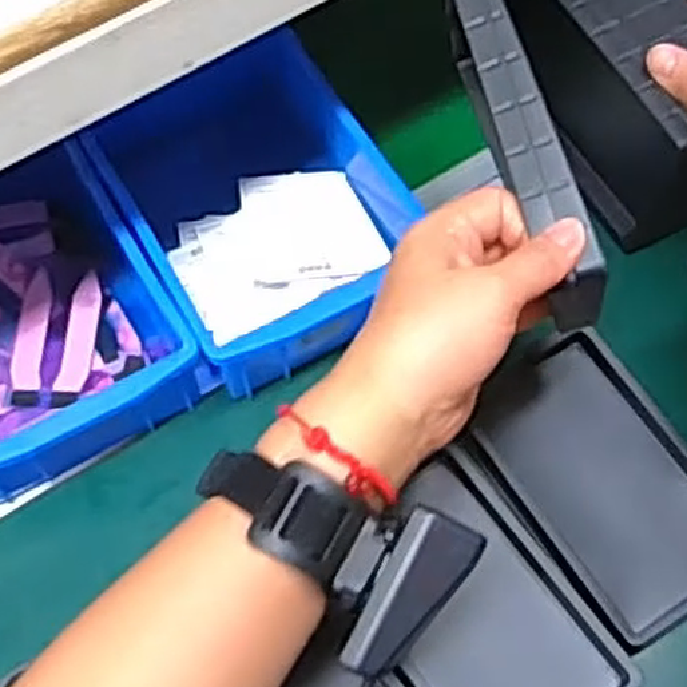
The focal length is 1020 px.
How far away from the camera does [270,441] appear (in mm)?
383

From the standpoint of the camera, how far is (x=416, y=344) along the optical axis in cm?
37.9

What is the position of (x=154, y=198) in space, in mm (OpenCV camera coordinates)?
(-104, -79, 584)

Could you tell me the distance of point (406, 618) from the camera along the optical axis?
0.38m

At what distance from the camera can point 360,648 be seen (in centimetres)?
37.5

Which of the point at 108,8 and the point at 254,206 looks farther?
the point at 254,206

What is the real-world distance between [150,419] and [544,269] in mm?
232

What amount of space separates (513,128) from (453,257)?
65 millimetres

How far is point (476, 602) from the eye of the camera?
0.50 meters

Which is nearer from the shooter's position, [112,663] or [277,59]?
[112,663]

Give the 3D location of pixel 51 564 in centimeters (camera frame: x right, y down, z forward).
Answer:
(-14.6, 11.2, 50.8)

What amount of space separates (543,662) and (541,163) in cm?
23.9

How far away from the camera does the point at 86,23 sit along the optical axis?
1.249 feet

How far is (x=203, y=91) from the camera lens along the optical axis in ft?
1.88

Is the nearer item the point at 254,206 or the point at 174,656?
the point at 174,656

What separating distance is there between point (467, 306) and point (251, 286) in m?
0.20

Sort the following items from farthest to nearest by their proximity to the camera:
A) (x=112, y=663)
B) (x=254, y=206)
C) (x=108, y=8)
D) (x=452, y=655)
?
(x=254, y=206) → (x=452, y=655) → (x=108, y=8) → (x=112, y=663)

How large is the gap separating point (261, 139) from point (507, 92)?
0.19 meters

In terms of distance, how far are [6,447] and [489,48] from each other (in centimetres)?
28.1

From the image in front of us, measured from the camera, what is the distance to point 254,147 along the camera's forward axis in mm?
587

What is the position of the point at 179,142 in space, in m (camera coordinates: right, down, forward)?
(-0.089, -0.108, 0.577)

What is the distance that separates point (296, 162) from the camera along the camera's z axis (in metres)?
0.60

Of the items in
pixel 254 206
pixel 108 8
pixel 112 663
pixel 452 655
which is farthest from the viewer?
pixel 254 206
